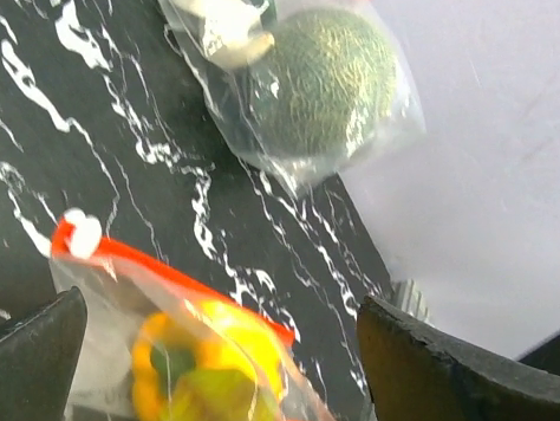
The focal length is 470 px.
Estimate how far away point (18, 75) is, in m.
0.242
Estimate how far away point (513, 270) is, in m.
0.571
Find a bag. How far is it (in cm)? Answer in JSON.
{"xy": [295, 62], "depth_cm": 33.3}
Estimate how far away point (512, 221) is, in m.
0.532
